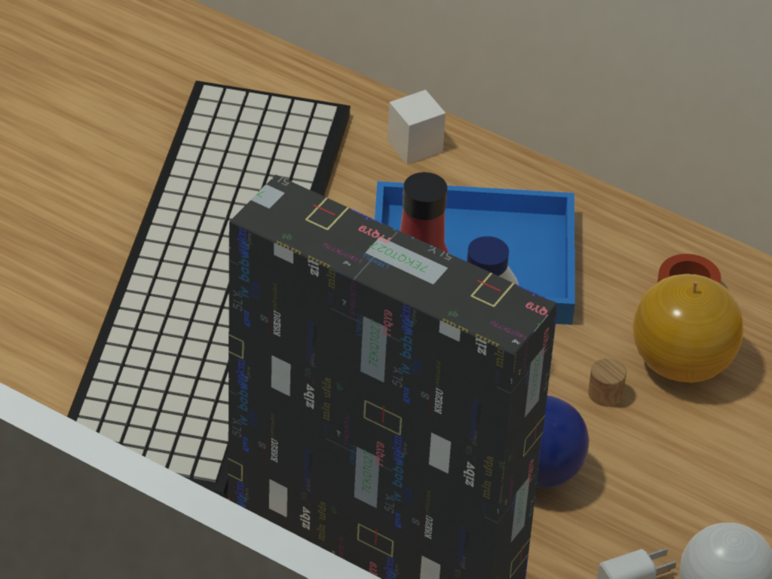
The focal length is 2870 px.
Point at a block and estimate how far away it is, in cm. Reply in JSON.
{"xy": [416, 127], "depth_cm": 229.1}
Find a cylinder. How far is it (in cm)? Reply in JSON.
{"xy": [607, 382], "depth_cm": 211.7}
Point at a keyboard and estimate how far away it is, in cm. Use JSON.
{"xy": [184, 276], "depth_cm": 218.9}
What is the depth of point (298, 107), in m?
2.33
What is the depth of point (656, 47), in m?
2.53
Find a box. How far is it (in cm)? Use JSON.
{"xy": [382, 391], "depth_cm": 185.4}
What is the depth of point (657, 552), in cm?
200.5
